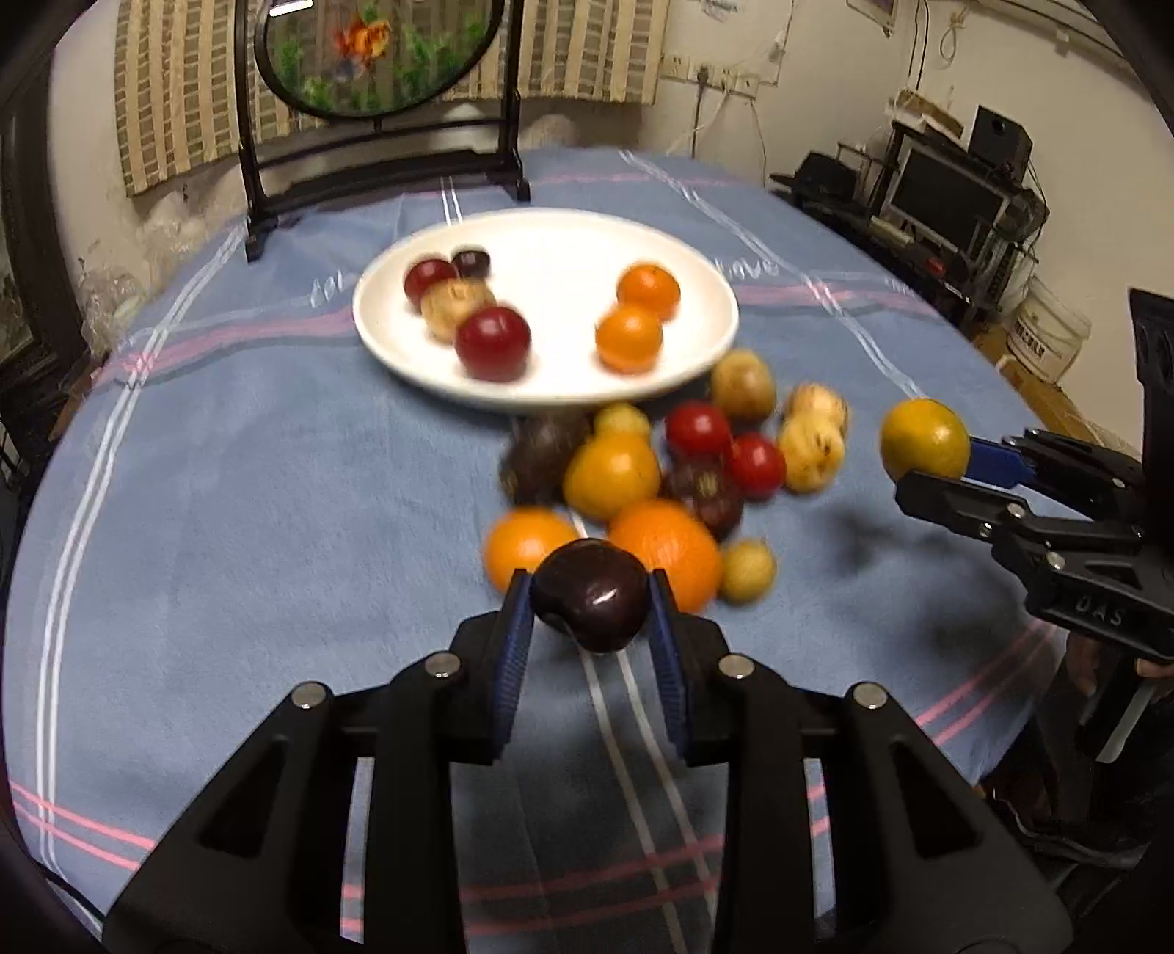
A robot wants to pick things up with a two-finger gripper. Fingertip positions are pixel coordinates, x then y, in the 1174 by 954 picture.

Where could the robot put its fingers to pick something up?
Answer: [[580, 351], [669, 363]]

